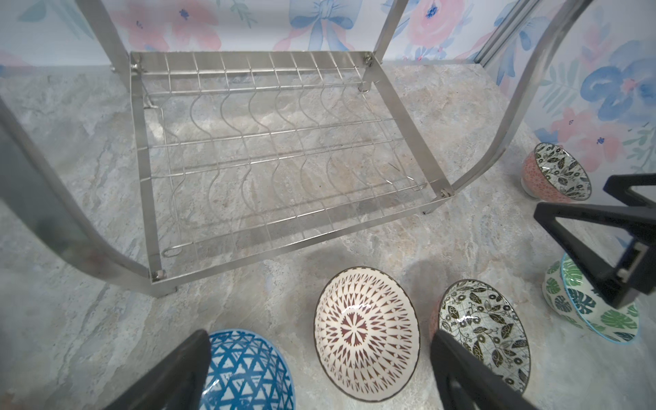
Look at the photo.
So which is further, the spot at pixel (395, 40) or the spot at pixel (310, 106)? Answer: the spot at pixel (395, 40)
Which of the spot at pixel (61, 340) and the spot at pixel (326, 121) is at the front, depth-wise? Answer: the spot at pixel (61, 340)
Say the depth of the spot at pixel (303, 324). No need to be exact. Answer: 0.28 m
